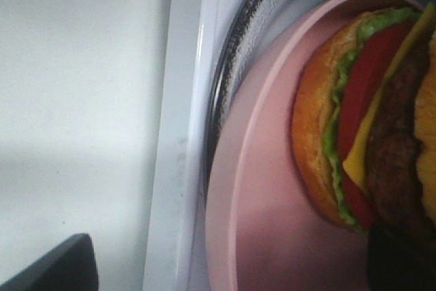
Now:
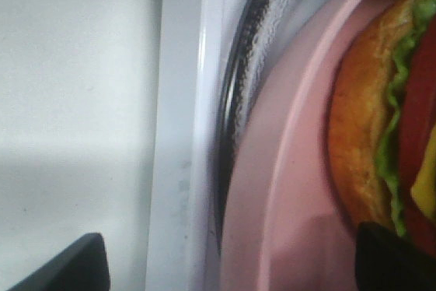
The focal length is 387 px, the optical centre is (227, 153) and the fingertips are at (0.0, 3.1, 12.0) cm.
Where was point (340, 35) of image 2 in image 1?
[301, 48]
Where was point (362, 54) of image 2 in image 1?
[318, 62]
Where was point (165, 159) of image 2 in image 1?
[167, 137]
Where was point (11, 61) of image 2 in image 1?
[51, 53]
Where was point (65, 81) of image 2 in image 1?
[92, 72]
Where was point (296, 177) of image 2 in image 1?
[266, 155]
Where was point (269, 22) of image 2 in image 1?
[249, 35]
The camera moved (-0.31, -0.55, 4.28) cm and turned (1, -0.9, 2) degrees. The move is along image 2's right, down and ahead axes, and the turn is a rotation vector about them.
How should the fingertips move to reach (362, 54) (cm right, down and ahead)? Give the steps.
Match in image 1: (318, 62)
Lens distortion: small
With the camera's turn undone = (318, 62) rotated by (-1, 0.9, -2) degrees = (321, 66)
Disparity in x = 321 − 362 = -41 px
Pixels from centre = 321 − 227 = 94 px
Depth = (focal length × move right − pixels from centre × move ahead) / disparity = (387 × (-0.31) − 94 × 4.28) / (-41) = (-119.97 − 402.32) / (-41) = -522.29 / (-41) = 12.7 cm
Right of the camera = (x − centre x) × depth / focal length = (362 − 227) × 12.7 / 387 = 4.4 cm
Down from the camera = (y − centre y) × depth / focal length = (54 − 153) × 12.7 / 387 = -3.2 cm
From the fingertips = (right, down, depth) − fingertips = (4.4, -3.2, 12.7) − (0.0, 3.1, 12.0) = (4.4, -6.3, 0.7) cm
If I closed now, would that point be between the fingertips? no
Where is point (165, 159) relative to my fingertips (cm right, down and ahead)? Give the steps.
Match in image 1: (167, 137)
Lens distortion: small
With the camera's turn undone = (167, 137) rotated by (-1, 0.9, -2) degrees = (173, 146)
Disparity in y = 146 − 159 = -13 px
Pixels from centre = 146 − 153 = -7 px
Depth = (focal length × move down − pixels from centre × move ahead) / disparity = (387 × (-0.55) − (-7) × 4.28) / (-13) = (-212.85 − (-29.96)) / (-13) = -182.89 / (-13) = 14.1 cm
Right of the camera = (x − centre x) × depth / focal length = (165 − 227) × 14.1 / 387 = -2.3 cm
Down from the camera = (y − centre y) × depth / focal length = (159 − 153) × 14.1 / 387 = 0.2 cm
From the fingertips = (right, down, depth) − fingertips = (-2.3, 0.2, 14.1) − (0.0, 3.1, 12.0) = (-2.3, -2.9, 2.1) cm
If I closed now, would that point be between the fingertips? no
